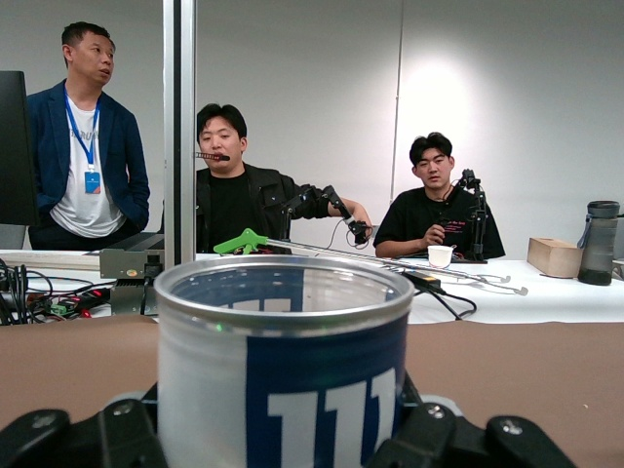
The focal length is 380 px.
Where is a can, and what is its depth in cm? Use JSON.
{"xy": [283, 380], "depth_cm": 9.0}
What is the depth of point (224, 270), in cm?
16.2
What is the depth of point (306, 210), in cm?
149.6
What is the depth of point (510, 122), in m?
3.784
